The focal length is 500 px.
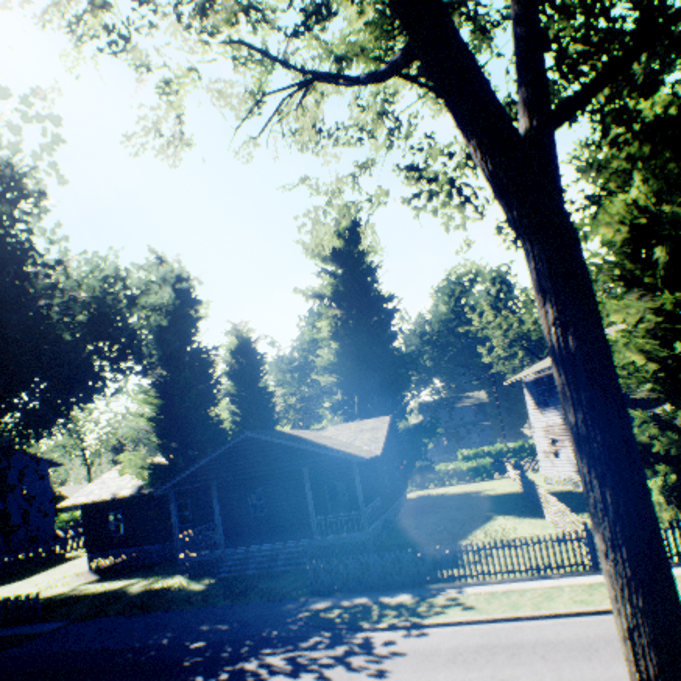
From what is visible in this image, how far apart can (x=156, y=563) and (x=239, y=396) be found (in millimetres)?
16647

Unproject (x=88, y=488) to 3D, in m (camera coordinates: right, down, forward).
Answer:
(-17.46, 10.35, 33.24)

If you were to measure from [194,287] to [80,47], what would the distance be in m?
22.7

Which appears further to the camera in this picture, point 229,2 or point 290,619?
point 290,619

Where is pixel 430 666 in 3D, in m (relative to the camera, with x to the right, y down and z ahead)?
(2.02, 7.31, 10.45)

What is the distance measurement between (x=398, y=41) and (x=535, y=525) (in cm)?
2080

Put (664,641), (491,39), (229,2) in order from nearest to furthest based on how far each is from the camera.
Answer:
(664,641) → (229,2) → (491,39)

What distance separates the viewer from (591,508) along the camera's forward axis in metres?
3.61

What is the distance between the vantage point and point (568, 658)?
986cm

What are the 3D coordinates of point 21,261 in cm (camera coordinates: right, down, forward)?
(-1401, -334, 2212)

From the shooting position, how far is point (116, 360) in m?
30.5

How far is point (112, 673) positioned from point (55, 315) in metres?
24.0

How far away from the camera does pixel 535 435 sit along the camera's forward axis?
36428 millimetres

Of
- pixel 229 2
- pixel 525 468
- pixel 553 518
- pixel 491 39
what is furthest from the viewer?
pixel 525 468

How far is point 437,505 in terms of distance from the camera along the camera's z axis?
34.4 m

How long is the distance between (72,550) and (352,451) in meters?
31.6

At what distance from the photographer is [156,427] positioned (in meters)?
33.3

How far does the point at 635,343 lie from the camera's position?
1604cm

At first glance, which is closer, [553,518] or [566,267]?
[566,267]

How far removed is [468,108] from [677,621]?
402cm

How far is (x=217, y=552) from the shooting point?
2395cm

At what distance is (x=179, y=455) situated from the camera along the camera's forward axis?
102 feet

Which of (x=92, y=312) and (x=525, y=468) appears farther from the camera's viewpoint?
(x=525, y=468)
